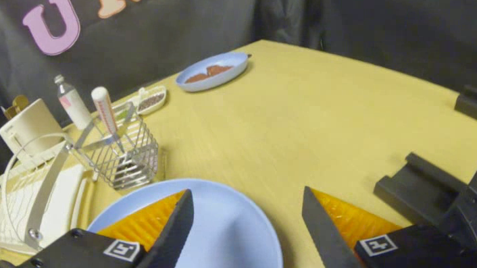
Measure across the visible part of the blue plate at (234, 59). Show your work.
Physical size ≈ 20.2 cm
Edges: (178, 84), (247, 59)
Size in the image = √((247 - 178)² + (84 - 59)²) = 73 px
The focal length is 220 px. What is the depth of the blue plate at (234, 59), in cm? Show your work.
Depth = focal length × physical size / size in the image = 220 × 20.2 / 73 = 60.9 cm
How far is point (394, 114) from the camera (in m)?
0.263
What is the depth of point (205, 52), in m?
0.873
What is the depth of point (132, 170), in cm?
25.8
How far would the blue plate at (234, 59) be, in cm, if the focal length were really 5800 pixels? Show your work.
Depth = focal length × physical size / size in the image = 5800 × 20.2 / 73 = 1604.9 cm
